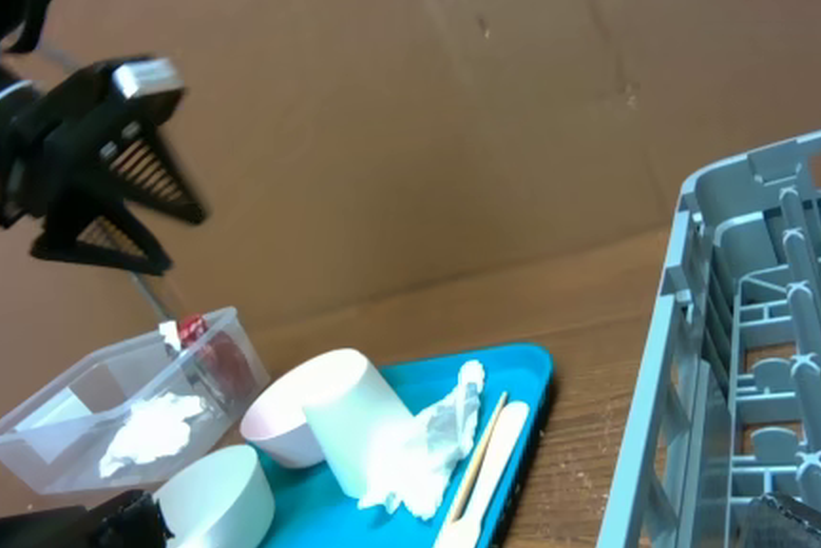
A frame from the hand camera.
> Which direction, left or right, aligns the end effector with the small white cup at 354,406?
Looks like left.
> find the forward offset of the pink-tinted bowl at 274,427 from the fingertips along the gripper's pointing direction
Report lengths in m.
Roughly 0.341 metres.
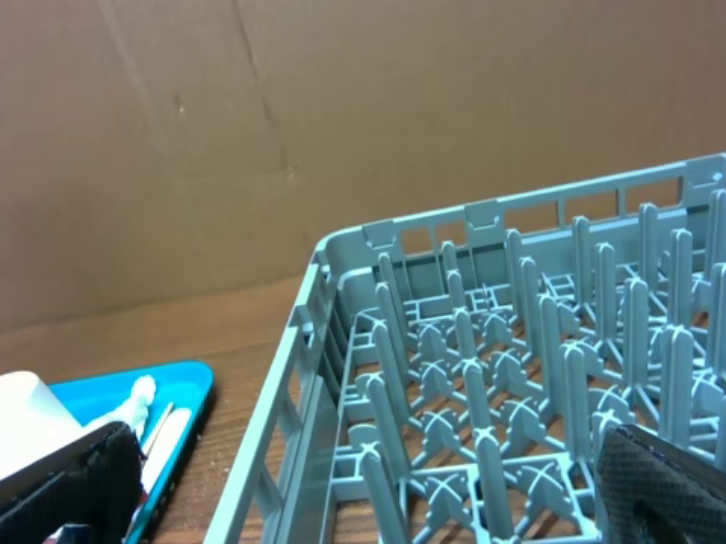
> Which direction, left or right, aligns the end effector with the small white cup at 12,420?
Looks like left.
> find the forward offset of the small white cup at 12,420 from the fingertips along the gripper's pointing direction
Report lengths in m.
Roughly 0.203 metres.
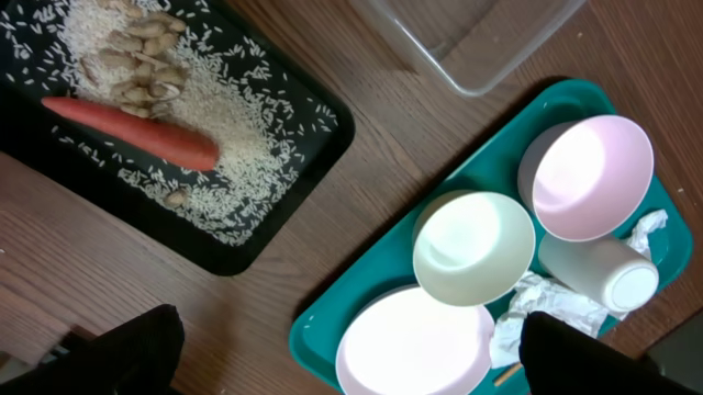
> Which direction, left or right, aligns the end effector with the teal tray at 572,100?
Looks like right.
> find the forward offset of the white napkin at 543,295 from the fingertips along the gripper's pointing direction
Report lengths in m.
Roughly 0.225 metres.
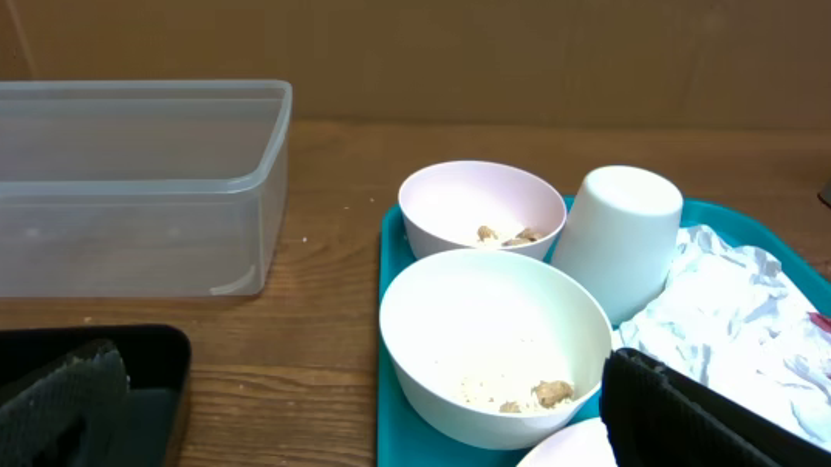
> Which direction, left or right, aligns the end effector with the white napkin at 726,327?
Looks like right.
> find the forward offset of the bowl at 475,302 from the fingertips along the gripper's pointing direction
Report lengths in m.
Roughly 0.172 metres.
